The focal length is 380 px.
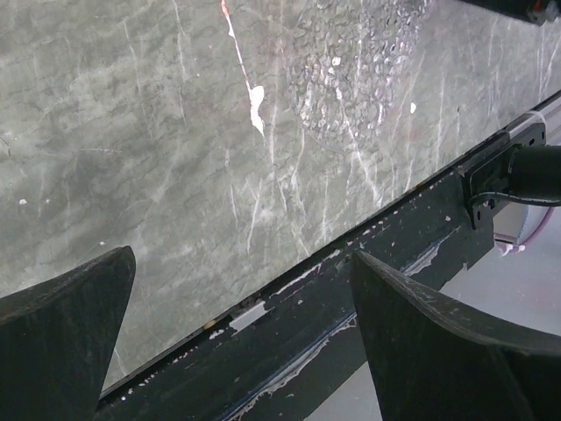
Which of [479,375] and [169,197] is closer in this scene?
[479,375]

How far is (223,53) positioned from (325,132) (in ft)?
0.331

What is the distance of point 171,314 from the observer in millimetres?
235

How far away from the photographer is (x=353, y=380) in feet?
1.138

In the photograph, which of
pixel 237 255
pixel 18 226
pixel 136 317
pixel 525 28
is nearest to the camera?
pixel 18 226

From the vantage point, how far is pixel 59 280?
4.00 inches

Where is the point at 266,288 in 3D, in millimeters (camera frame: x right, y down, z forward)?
(-11, 59, 285)

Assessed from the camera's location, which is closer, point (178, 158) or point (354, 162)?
point (178, 158)

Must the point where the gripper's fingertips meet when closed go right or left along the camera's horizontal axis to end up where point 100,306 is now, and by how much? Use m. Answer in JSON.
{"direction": "left", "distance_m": 0.041}

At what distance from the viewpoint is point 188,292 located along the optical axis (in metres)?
0.241

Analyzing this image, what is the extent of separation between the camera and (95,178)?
199 millimetres

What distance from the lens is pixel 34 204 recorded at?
7.18 inches

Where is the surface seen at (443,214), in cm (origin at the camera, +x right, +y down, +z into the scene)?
(17.2, 0.4, 41.2)

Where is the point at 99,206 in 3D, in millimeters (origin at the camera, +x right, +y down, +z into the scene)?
(-100, -2, 202)

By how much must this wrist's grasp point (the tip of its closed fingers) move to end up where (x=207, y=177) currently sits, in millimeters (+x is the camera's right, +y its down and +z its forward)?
(-31, -39, 92)

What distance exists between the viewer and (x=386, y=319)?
110mm

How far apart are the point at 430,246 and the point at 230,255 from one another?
238 mm

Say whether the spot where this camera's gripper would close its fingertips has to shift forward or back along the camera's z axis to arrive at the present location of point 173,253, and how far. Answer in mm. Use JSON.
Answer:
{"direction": "forward", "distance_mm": 83}

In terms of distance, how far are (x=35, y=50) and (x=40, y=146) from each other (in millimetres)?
46

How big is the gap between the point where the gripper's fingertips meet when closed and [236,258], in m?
0.114

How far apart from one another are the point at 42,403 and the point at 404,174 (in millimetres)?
339

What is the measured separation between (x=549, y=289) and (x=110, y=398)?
2.205 feet

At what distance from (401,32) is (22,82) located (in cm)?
30.1

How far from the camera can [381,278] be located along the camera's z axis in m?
0.115

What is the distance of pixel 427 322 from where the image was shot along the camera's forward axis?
3.32 inches

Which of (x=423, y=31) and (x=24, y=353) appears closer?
(x=24, y=353)

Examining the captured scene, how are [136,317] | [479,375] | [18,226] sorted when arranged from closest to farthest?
[479,375] < [18,226] < [136,317]
